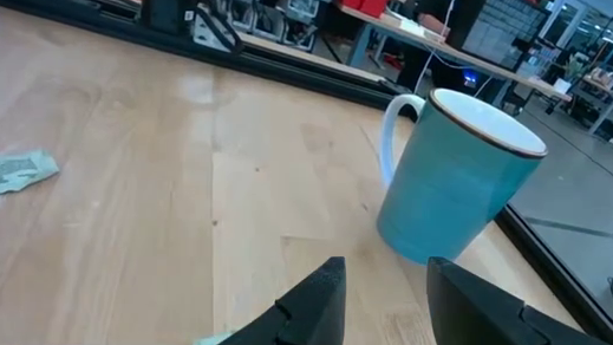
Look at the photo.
teleop check: sideways distance from claw to the mug at <473, 155>? Tell me briefly.
Answer: That's 70 mm right.
I want to know the distance between the gripper fingertips and the pale green packet at <0, 174>. Tell me briefly.
Answer: Approximately 247 mm.
Looking down the gripper's axis, how far ahead of the tips is the mug at <473, 155>? Tell me briefly.
Answer: 150 mm from the fingertips.
